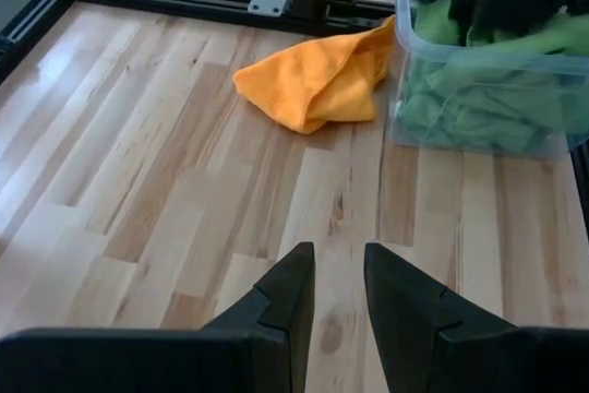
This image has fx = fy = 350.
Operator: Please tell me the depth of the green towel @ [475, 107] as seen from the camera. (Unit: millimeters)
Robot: It's 362 mm away.
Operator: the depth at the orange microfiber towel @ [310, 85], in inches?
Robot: Roughly 16 in from the viewpoint.
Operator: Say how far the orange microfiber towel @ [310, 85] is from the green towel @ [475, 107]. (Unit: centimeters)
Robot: Around 18 cm, point to point.
